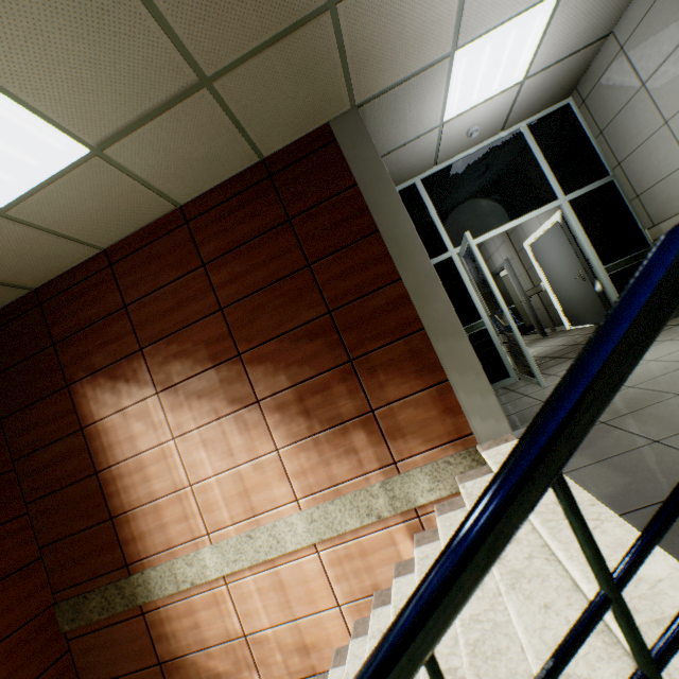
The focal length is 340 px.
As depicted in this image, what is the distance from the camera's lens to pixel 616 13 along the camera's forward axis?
3.50 metres

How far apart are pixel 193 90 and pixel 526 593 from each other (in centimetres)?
358

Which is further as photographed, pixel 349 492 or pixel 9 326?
pixel 9 326

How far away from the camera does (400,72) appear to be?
10.1 feet

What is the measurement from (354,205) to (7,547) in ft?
16.2

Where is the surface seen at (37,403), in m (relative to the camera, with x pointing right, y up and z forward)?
(-3.39, -0.72, 3.81)

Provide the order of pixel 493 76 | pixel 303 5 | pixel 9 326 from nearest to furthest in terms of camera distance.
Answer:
pixel 303 5 → pixel 493 76 → pixel 9 326

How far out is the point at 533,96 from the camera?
4.30 m

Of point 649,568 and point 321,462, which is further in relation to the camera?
point 321,462

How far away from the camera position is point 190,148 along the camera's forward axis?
9.52 feet

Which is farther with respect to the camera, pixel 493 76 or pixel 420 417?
pixel 493 76

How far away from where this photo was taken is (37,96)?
6.81 ft

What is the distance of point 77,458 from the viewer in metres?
3.69

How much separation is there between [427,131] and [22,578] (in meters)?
6.60

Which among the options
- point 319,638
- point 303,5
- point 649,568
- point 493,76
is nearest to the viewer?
point 649,568

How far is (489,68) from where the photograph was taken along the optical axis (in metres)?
3.49

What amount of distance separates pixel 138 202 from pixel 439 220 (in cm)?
385

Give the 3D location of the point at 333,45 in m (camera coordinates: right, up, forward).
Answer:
(-0.04, 2.21, 2.55)

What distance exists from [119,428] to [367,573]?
2894mm

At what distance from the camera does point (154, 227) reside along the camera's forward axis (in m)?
3.62

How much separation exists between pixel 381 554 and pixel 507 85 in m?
5.15

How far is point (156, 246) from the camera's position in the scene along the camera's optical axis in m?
3.60

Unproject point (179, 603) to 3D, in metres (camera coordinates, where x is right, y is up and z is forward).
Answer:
(-1.60, -2.64, 3.40)
